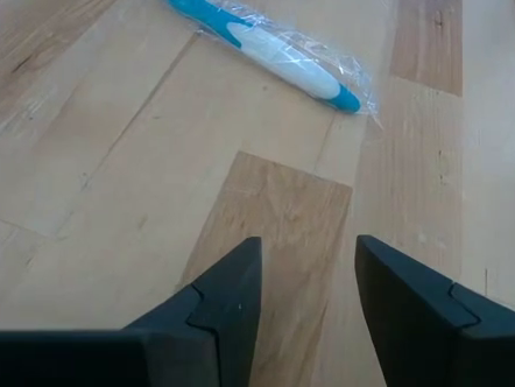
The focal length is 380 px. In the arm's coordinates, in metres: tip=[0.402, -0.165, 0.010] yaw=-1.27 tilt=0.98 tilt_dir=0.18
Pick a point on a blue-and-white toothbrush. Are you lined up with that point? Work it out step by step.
Blue-and-white toothbrush: at (265, 48)
Going straight down, the gripper lands at: (300, 269)
Offset right in the image: about -0.016 m
Offset up in the image: about 0.101 m
Image right, in the arm's axes = (cos(yaw), sin(yaw)) = (cos(-1.27), sin(-1.27)) = (0.296, -0.955)
Image up, in the arm's axes = (-sin(yaw), cos(yaw)) = (0.955, 0.296)
Move = offset right * image right + offset up * image up = -0.016 * (0.296, -0.955) + 0.101 * (0.955, 0.296) = (0.092, 0.045) m
Target = tip + move = (0.402, -0.165) + (0.092, 0.045) = (0.494, -0.120) m
Length of the move = sqrt(0.092^2 + 0.045^2) = 0.102 m
Lined up (within 0.02 m)? 0.102 >= 0.02, so no
